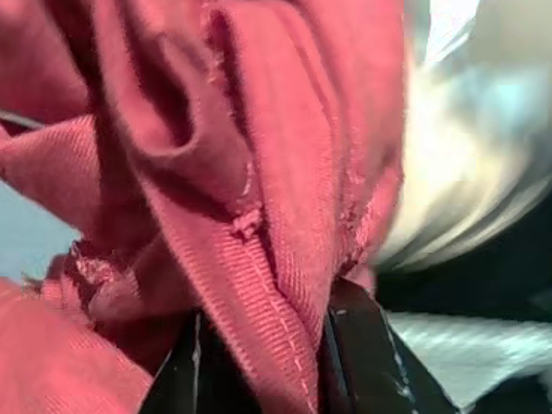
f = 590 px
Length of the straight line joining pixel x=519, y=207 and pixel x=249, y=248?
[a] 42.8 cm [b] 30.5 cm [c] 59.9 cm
[b] 30.5 cm

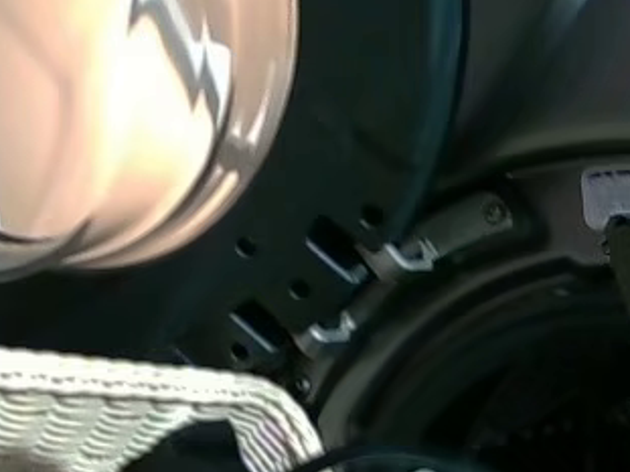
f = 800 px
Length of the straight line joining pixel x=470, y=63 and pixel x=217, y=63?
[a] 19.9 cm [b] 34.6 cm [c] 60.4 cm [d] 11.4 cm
[d] 11.4 cm

